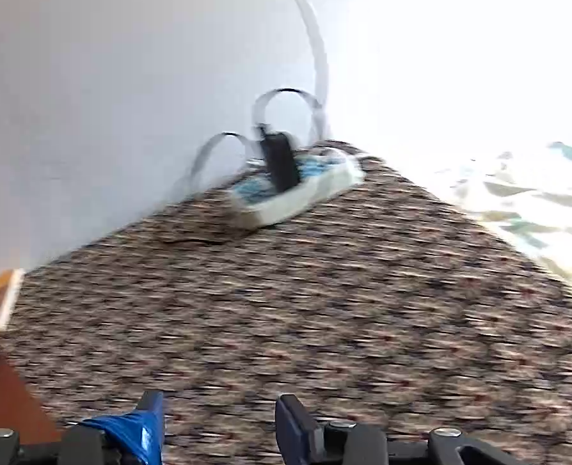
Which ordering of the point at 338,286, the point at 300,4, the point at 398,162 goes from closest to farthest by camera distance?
1. the point at 338,286
2. the point at 300,4
3. the point at 398,162

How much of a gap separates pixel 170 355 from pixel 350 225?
24.8 centimetres

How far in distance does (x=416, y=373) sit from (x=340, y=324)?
9.0cm

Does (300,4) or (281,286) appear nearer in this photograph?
(281,286)

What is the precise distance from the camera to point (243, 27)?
0.690 m

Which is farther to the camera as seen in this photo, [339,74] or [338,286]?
[339,74]

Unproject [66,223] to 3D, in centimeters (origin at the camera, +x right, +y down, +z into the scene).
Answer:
(-34.6, -2.0, 70.4)

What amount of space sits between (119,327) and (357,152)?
44.5 centimetres

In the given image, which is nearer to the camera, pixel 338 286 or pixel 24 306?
pixel 338 286

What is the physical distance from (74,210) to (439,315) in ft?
1.878

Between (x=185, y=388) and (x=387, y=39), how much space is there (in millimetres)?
663

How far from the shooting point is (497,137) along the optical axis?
0.921 m

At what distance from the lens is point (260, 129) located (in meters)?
0.564

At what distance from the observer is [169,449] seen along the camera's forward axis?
0.327 metres

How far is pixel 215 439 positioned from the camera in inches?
12.85

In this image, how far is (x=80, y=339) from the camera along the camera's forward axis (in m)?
0.491

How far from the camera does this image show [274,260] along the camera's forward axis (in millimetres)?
525

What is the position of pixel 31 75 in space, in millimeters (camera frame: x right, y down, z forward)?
(-364, -242, 607)

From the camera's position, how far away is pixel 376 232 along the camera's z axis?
51.8 centimetres

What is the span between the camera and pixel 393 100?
81.8 centimetres

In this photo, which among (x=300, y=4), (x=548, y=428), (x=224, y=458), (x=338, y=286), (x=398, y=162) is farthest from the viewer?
(x=398, y=162)

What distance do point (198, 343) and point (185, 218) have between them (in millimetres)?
296

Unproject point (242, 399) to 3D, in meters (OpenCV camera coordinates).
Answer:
(-0.033, 0.131, 0.358)
